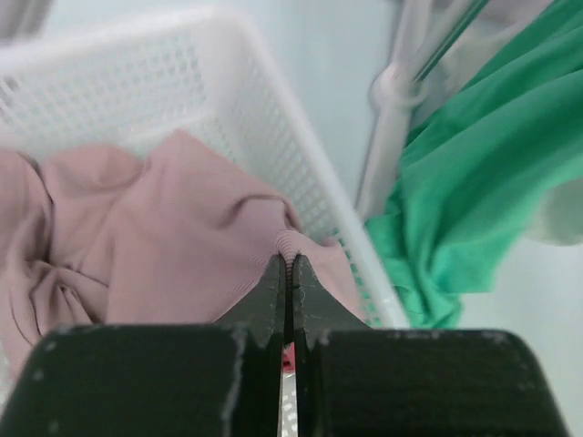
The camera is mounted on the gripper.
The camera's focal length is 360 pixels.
- Length of the straight line joining the spot at (354,140) and the spot at (551,279) (inches)?
- Approx. 10.5 in.
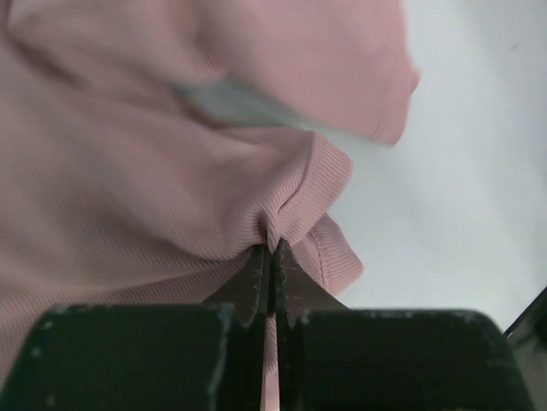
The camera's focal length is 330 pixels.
- Length of the straight line joining the spot at (282,258) and the spot at (491,180) (inches)?
- Approx. 7.1 in.
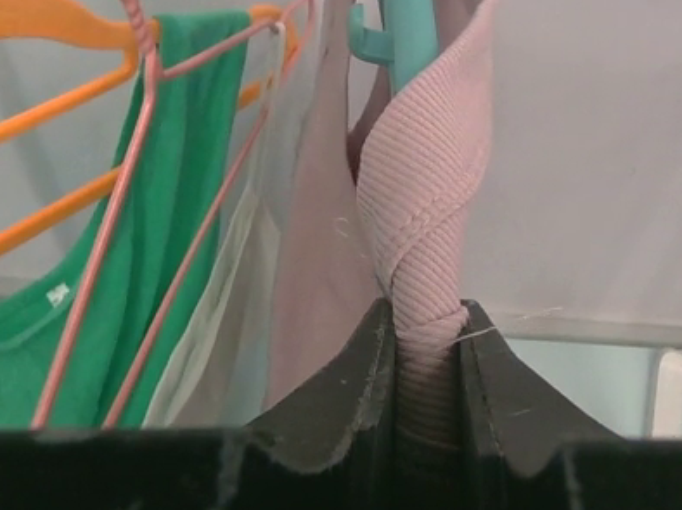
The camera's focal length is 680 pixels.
- Length of the straight line joining the spot at (7,73) and the spot at (490,225) (inches)?
- Approx. 16.0 in.
